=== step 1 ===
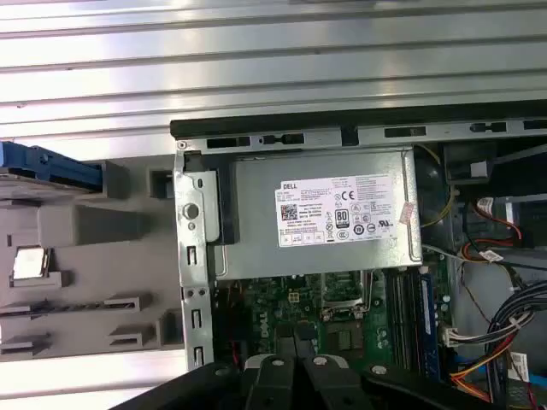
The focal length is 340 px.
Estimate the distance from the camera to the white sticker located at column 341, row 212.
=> About 8.7 in.
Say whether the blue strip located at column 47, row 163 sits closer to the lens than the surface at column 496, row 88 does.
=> Yes.
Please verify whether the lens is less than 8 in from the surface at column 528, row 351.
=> No.
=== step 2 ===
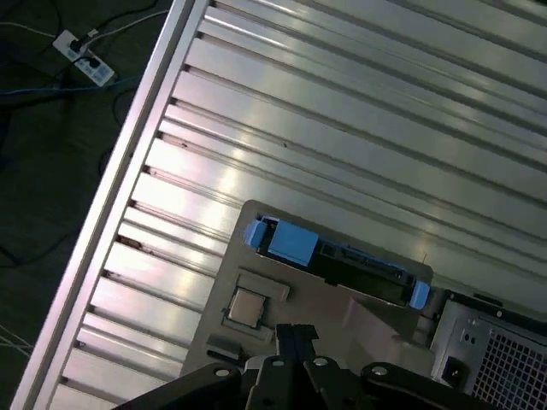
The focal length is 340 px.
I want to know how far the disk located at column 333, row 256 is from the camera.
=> About 8.3 in.
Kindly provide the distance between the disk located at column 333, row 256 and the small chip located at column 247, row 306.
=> About 6.4 in.
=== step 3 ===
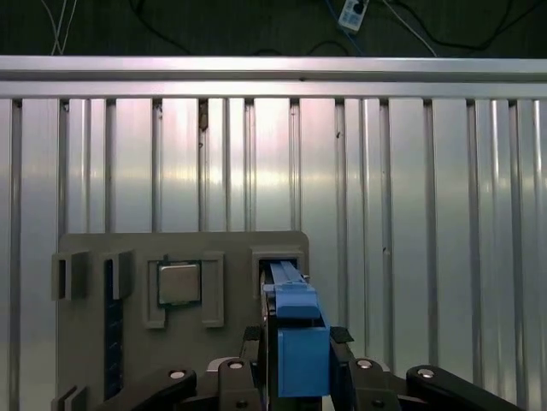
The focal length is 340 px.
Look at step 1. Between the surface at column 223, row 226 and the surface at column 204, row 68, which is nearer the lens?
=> The surface at column 223, row 226.
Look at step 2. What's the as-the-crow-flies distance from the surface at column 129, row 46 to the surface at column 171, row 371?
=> About 46.7 in.
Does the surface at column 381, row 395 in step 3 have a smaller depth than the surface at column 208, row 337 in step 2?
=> Yes.
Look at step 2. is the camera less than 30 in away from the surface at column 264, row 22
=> Yes.
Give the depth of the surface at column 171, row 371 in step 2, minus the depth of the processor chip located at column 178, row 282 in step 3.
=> 3.3 in.
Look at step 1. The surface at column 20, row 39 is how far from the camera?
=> About 14.9 in.
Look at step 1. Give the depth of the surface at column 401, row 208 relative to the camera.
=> About 8.7 in.
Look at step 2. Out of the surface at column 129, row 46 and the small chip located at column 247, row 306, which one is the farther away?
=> The surface at column 129, row 46.
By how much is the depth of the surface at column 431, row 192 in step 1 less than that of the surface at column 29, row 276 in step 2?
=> 31.1 in.
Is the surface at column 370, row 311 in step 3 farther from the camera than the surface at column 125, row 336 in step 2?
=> No.
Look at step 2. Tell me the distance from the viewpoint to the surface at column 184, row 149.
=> About 14.4 in.
